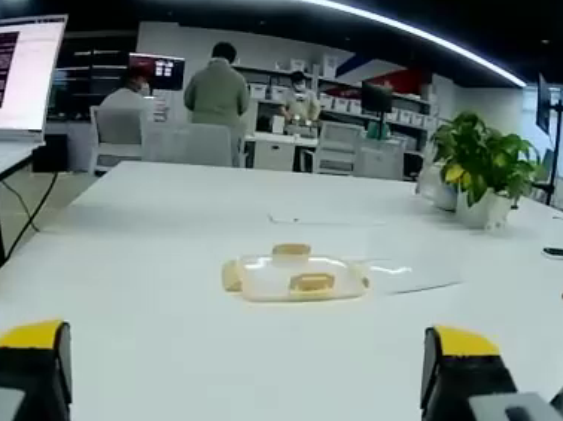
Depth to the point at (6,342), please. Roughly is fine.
67 millimetres
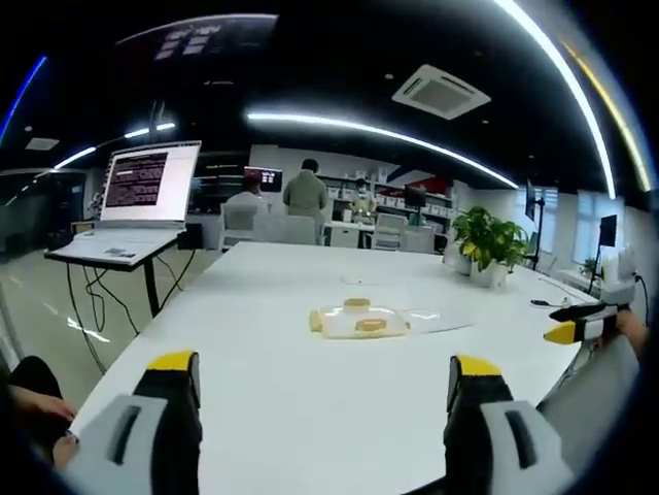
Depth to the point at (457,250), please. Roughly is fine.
954 millimetres
